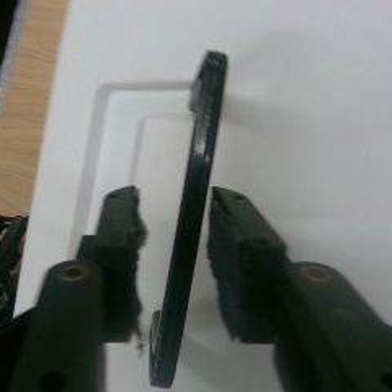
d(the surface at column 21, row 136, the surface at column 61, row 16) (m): 0.140
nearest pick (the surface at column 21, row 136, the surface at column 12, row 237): surface at column 12, row 237
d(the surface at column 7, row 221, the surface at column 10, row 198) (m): 0.073
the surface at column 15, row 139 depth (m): 0.394
